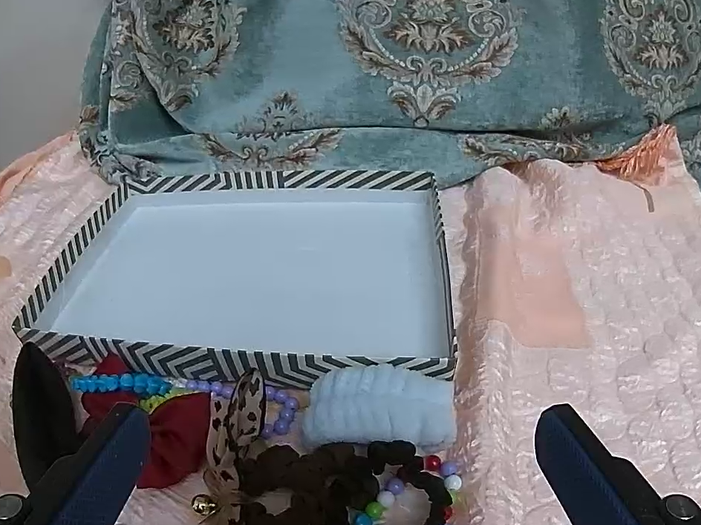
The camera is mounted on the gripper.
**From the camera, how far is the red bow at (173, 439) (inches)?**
About 9.5in.

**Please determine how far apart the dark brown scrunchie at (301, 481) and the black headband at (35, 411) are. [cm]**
About 17.7cm.

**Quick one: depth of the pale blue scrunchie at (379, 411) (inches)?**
9.2in or so.

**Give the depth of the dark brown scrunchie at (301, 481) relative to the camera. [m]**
Around 0.221m.

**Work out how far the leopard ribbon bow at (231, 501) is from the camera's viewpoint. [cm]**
The leopard ribbon bow at (231, 501) sits about 21.6cm away.

